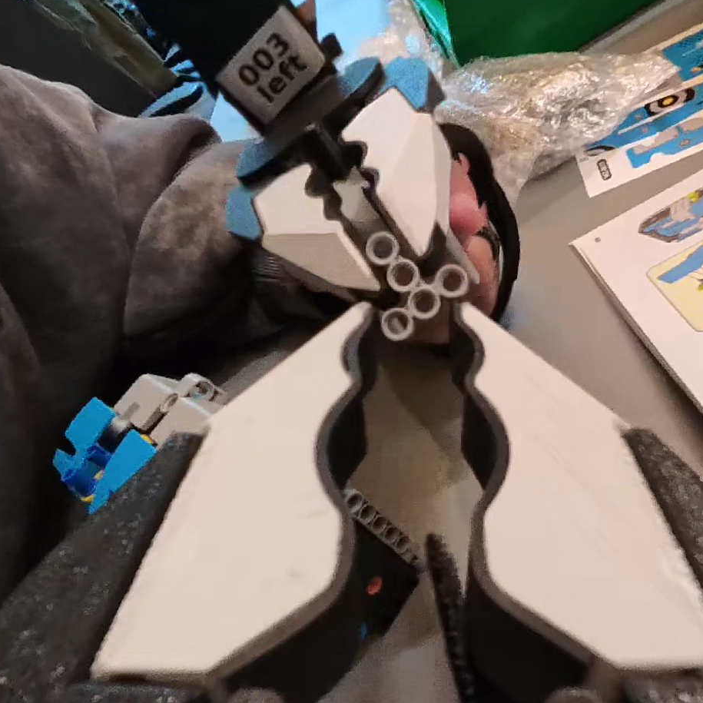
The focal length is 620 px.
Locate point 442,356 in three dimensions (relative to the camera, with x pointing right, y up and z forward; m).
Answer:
(0.051, -0.004, 0.310)

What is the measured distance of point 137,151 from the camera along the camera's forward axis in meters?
0.411

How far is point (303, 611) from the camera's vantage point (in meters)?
0.068

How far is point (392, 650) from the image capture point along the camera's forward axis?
220mm

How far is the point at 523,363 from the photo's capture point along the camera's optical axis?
4.24 inches

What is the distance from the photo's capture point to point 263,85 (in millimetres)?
265

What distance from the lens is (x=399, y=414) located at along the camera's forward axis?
0.299 meters

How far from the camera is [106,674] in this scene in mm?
65

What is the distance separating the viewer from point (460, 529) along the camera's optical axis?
0.778 ft

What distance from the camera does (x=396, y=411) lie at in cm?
30.2
